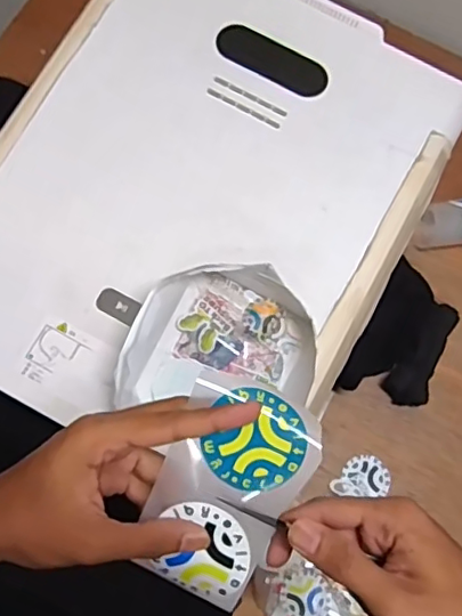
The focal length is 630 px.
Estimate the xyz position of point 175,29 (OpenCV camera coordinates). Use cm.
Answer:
(-5.8, -28.6, 67.3)

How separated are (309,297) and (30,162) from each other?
0.303m

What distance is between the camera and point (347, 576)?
1.068 ft

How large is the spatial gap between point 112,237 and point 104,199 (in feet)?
0.136

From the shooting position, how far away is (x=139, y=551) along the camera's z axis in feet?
1.104

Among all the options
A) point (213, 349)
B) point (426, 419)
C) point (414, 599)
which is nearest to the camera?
point (414, 599)

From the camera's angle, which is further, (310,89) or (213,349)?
(310,89)

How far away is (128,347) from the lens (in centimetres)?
53.4

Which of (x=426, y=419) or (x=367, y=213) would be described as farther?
(x=426, y=419)

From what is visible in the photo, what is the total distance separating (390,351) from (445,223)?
17.1 cm

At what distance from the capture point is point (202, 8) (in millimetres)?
681

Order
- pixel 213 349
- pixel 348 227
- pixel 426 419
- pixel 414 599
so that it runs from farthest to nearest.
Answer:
1. pixel 426 419
2. pixel 348 227
3. pixel 213 349
4. pixel 414 599

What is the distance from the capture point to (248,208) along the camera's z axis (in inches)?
25.10

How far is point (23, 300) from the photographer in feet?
1.938

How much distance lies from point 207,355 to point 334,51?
348mm

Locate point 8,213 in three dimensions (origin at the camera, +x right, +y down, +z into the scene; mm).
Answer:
(-214, -90, 609)

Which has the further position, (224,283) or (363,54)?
(363,54)

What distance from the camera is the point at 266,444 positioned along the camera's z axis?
0.350m

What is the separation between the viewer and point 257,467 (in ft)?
1.153

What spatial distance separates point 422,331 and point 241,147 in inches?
11.91

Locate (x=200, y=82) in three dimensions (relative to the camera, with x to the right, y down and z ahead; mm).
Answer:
(-32, -229, 665)

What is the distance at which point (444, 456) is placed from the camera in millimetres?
753

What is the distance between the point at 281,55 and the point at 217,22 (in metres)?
0.075
